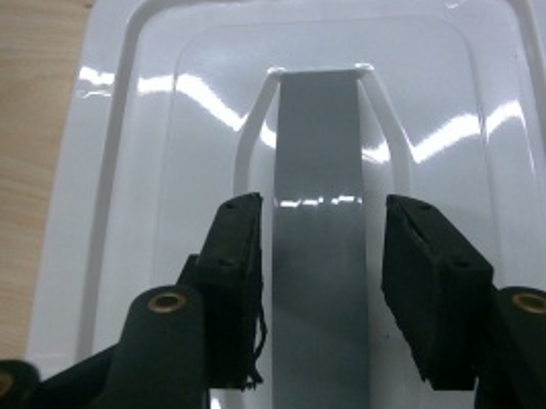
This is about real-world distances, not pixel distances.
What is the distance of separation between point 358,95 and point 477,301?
0.309 ft

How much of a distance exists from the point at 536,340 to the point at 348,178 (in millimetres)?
73

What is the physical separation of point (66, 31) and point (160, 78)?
1.94 inches

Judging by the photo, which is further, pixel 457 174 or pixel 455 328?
pixel 457 174

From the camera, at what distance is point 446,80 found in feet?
0.460

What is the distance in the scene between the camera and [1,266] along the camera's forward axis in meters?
0.151

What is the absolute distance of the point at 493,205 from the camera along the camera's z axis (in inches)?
5.11

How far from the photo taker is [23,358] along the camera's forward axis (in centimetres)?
14.1

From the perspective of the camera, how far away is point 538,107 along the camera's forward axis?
5.28 inches

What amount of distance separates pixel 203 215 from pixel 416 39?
9.0 centimetres

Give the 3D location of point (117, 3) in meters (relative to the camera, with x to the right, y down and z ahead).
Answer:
(-0.057, -0.074, 0.162)

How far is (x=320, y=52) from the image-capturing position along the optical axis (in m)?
0.150

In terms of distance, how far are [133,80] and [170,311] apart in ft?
0.374

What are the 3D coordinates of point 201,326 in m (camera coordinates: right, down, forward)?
(-0.010, 0.018, 0.065)

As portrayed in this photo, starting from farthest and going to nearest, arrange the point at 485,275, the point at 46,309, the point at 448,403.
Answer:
1. the point at 46,309
2. the point at 448,403
3. the point at 485,275

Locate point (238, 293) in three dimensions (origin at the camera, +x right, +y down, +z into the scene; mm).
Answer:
(-6, 14, 72)

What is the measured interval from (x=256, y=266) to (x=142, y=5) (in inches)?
4.79

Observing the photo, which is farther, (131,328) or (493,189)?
(493,189)

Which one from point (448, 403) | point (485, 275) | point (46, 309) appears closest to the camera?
point (485, 275)

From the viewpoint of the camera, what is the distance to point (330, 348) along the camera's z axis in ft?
0.365

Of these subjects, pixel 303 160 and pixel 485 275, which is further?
pixel 303 160

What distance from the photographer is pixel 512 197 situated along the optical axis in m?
0.129

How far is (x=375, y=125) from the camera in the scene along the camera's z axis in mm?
143
